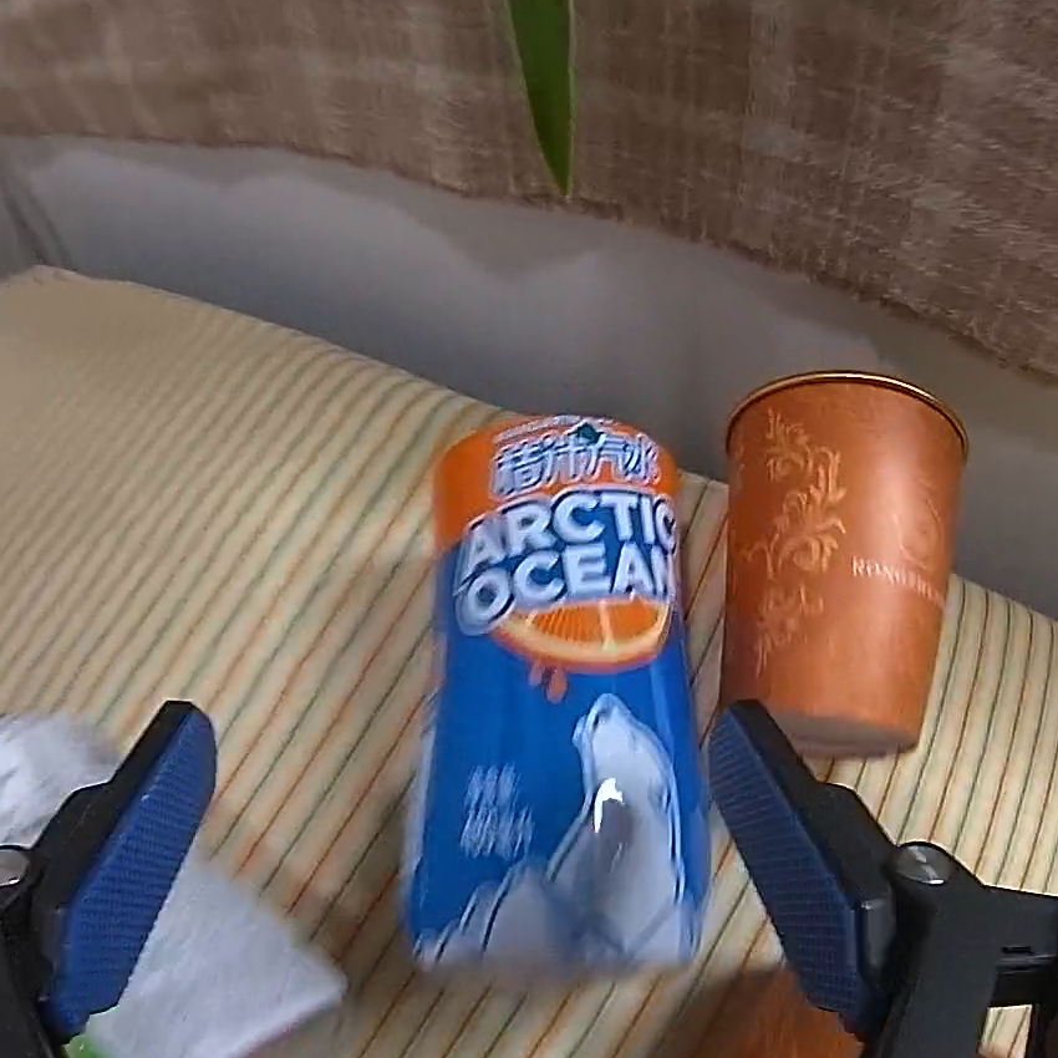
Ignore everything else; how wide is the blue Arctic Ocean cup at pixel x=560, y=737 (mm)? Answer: 54 millimeters
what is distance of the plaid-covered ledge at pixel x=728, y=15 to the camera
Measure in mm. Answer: 147 millimeters
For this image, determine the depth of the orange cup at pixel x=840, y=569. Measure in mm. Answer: 158 millimeters
